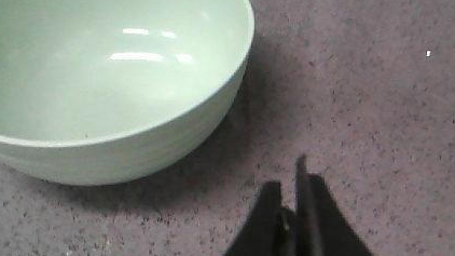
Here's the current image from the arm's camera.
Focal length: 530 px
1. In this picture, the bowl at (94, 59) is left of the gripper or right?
From what I can see, left.
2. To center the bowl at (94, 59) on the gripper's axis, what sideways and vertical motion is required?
Go 15.4cm to the left and 6.5cm down.
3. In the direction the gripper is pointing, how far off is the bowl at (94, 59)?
About 29.9cm.
